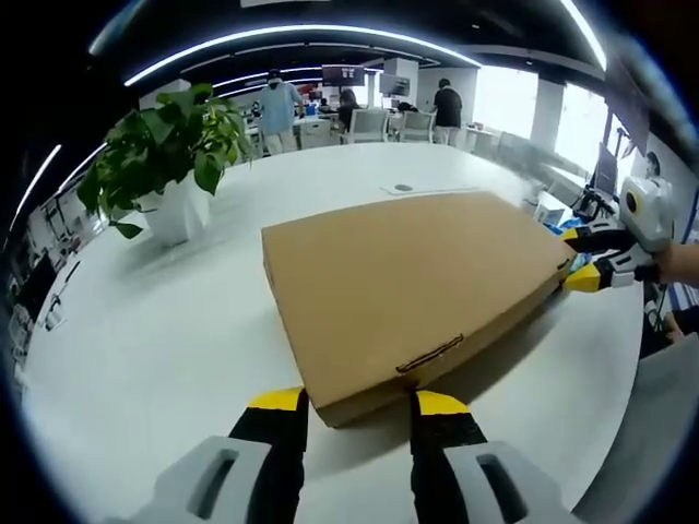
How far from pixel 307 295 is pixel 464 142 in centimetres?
442.1

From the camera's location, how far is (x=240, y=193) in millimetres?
492

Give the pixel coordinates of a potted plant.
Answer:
[169,153]

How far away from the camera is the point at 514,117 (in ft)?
9.21

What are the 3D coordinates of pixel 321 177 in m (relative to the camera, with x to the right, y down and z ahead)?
(-0.099, -0.275, 0.538)

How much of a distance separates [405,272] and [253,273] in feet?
0.72

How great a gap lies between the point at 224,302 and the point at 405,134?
3.27 metres

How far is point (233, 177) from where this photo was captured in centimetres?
61.5

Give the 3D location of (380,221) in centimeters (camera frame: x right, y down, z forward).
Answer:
(1.6, -5.2, 18.1)

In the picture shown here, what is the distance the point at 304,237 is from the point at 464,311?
12.1 cm

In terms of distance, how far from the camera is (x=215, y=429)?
140mm

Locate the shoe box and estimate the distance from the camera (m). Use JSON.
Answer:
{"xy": [409, 288], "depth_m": 0.130}

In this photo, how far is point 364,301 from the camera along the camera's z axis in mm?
123

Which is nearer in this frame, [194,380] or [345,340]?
[345,340]

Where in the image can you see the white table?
[142,328]

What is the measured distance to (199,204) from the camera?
0.35 metres

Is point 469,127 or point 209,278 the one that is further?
point 469,127

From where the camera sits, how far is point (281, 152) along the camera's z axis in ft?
7.31

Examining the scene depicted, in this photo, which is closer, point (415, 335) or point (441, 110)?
point (415, 335)

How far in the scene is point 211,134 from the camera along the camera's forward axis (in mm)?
272
